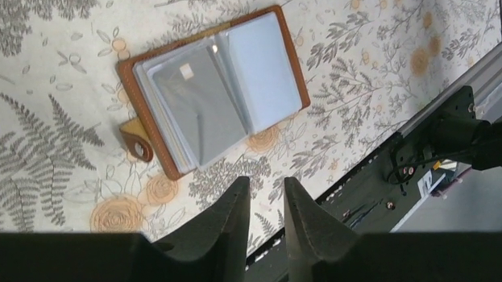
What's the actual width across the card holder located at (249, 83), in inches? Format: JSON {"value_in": 3.9}
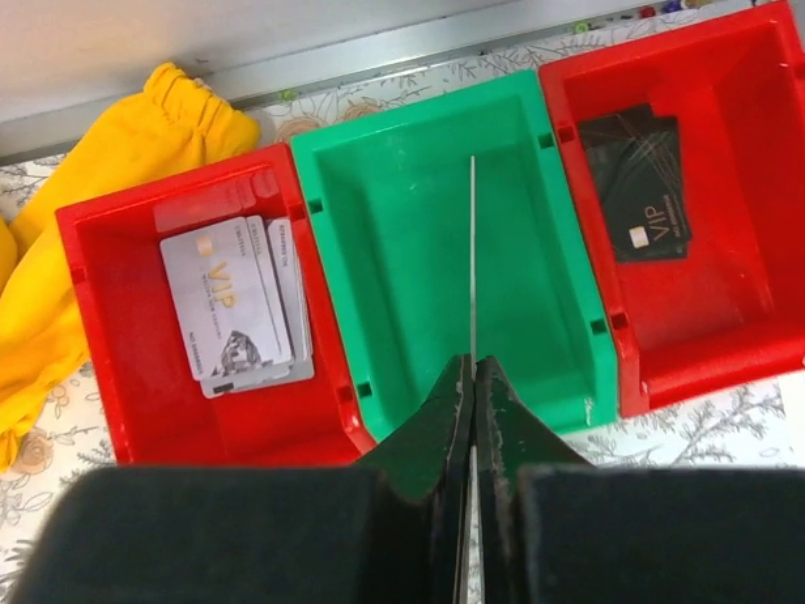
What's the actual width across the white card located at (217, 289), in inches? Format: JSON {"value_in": 2.1}
